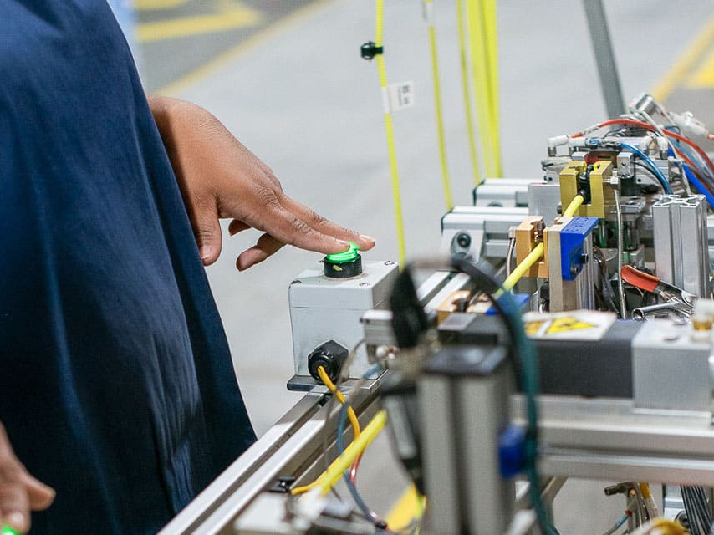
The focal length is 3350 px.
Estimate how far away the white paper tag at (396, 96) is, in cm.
329.5
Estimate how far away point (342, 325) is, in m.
2.697
